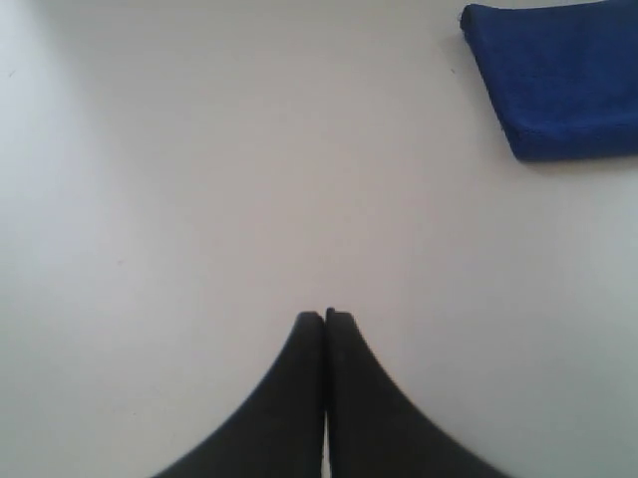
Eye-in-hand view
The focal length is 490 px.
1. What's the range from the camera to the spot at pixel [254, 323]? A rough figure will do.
Approx. 24 cm
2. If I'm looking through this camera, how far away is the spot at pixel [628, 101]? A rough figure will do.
Approx. 32 cm
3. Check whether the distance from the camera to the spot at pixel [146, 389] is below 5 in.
No
